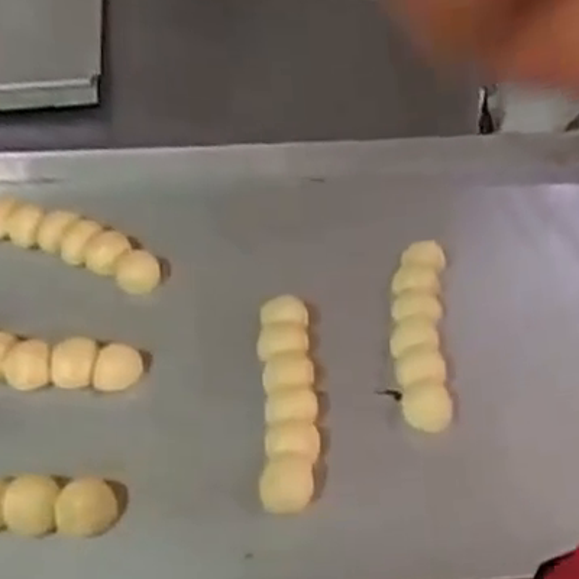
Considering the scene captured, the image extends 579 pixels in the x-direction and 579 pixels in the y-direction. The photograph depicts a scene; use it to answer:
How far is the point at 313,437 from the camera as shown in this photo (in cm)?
62.3

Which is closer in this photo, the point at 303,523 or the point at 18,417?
the point at 303,523

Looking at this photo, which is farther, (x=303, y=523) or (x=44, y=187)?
(x=44, y=187)

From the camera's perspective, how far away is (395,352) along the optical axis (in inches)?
26.73

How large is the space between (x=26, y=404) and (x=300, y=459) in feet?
0.68

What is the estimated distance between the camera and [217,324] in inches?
28.19

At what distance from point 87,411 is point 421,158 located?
1.293 feet

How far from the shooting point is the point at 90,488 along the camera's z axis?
0.60m

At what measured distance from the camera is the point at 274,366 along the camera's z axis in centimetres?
66.2

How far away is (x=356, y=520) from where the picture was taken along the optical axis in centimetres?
60.2

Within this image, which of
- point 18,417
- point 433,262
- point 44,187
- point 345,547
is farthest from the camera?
point 44,187

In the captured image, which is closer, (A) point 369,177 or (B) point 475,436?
(B) point 475,436

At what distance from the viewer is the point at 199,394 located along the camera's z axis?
2.225ft

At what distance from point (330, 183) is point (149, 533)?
39.6 cm

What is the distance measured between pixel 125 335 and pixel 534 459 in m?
0.33

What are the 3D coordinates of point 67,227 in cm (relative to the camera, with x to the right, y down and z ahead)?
(-18.5, -5.1, 77.7)

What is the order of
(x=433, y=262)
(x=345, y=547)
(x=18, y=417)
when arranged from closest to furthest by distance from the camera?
(x=345, y=547) → (x=18, y=417) → (x=433, y=262)

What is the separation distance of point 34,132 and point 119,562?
487mm

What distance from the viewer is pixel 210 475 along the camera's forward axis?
24.25 inches

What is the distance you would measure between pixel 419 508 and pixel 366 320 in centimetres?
16.8

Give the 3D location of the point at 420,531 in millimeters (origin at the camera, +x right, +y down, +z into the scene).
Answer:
(89, 165, 597)

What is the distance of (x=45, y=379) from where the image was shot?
0.68 meters

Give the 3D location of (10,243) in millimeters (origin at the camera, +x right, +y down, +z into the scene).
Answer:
(-234, -38, 789)
